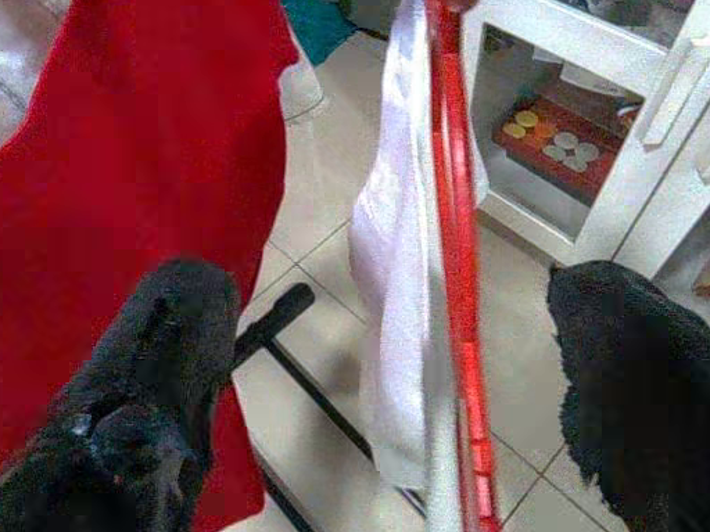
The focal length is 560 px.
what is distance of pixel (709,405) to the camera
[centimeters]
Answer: 6.6
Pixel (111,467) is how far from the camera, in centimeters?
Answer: 6.2
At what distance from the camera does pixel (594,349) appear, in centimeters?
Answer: 8.7
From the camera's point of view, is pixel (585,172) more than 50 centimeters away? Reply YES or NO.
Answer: YES.
